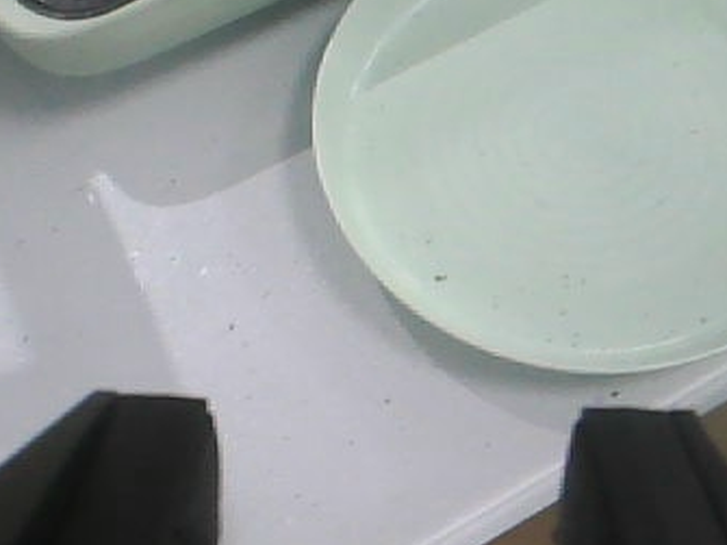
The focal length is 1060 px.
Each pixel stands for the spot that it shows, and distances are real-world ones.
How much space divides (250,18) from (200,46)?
0.86 inches

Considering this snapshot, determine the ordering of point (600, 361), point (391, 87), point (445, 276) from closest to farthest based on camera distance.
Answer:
point (600, 361), point (445, 276), point (391, 87)

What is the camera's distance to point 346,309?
35.9cm

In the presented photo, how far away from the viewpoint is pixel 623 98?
37.4 cm

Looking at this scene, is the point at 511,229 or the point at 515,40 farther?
the point at 515,40

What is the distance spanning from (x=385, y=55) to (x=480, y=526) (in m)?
0.17

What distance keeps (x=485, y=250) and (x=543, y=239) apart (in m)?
0.02

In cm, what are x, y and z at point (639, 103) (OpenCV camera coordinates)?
(9.8, -6.0, 37.3)

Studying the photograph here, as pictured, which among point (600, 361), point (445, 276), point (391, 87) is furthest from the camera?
point (391, 87)

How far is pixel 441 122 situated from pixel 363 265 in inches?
2.33

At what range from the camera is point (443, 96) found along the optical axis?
38.0 cm

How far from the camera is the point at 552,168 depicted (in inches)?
14.44

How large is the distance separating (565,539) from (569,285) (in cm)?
24.4

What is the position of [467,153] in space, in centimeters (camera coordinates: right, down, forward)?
(3.7, -4.2, 37.1)

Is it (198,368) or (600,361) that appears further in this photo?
(198,368)

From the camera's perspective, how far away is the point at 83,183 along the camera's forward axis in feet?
1.27

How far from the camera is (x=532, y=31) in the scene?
38.7cm

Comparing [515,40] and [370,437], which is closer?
[370,437]

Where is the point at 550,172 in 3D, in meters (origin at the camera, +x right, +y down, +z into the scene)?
(0.065, -0.035, 0.366)

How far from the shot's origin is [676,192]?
35.9 centimetres

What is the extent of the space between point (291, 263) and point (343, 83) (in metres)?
0.07

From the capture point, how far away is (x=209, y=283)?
36.8 cm

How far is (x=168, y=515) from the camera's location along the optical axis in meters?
0.09
